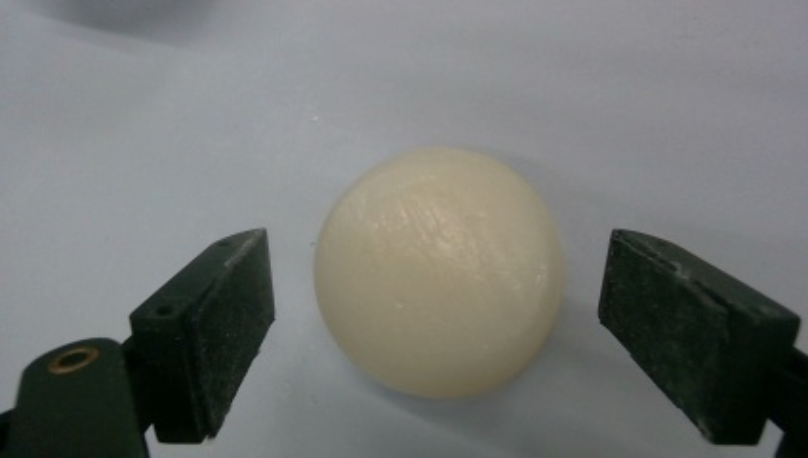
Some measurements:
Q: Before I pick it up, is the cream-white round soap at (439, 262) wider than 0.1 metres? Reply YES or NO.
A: NO
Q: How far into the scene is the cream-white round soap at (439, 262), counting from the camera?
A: Depth: 100 millimetres.
